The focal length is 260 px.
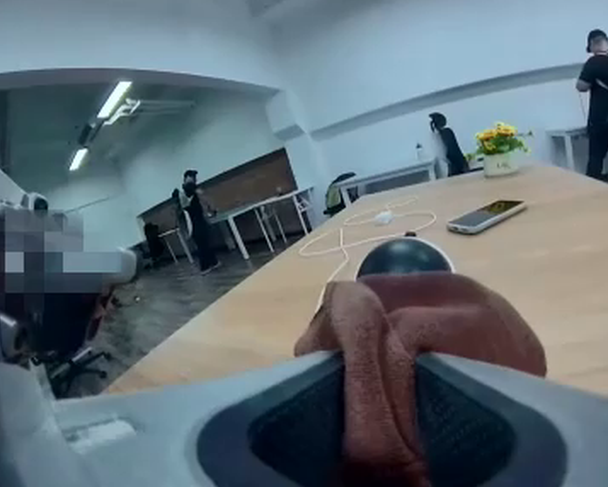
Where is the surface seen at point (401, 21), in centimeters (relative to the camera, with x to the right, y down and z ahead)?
(94.5, -258.3, 221.1)

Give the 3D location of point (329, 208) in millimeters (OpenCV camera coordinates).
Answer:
(323, -455, 3358)

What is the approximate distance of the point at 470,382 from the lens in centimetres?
6.3

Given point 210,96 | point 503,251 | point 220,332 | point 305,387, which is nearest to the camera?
point 305,387

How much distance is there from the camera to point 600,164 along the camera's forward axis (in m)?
1.236

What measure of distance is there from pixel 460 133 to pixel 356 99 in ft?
4.480

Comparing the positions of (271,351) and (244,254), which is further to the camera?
(244,254)

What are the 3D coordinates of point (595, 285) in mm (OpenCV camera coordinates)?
(262, 47, 139)

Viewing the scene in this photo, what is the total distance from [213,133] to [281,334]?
462.0 cm

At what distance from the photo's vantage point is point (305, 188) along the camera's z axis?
354.8 centimetres

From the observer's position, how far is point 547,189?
39.3cm

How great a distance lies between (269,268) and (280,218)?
3.708 meters

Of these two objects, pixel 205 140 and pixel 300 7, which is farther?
pixel 205 140

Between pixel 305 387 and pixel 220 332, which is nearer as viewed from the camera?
pixel 305 387

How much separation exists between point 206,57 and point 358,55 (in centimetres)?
172.6

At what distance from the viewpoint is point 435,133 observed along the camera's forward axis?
2218mm

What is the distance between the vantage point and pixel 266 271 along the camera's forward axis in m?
0.584

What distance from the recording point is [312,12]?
2.663 metres

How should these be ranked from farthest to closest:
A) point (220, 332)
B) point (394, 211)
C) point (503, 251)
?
point (394, 211)
point (220, 332)
point (503, 251)

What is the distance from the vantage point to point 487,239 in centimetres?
32.1

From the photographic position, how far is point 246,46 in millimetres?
2618

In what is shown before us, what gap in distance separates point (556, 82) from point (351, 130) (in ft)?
8.585

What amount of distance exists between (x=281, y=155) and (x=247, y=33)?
171.2 centimetres
